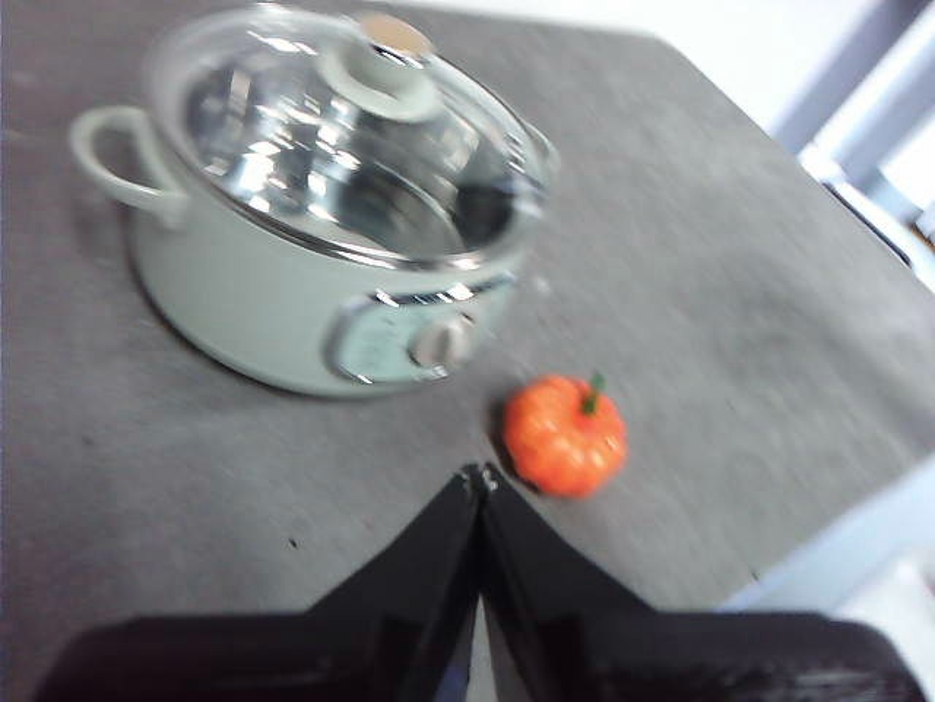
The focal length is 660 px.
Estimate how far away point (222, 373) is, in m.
0.42
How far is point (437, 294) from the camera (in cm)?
35.2
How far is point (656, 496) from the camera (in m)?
0.48
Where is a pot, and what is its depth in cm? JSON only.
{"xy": [314, 205], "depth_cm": 51.9}
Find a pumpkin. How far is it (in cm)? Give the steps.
Pixel: (566, 435)
Endpoints: (503, 436), (626, 436)
Size in pixels = 626 - 503 = 123 px
Actual size ~ 8.6 cm
Depth = focal length * actual size / size in pixels = 660 * 8.6 / 123 = 46.1 cm
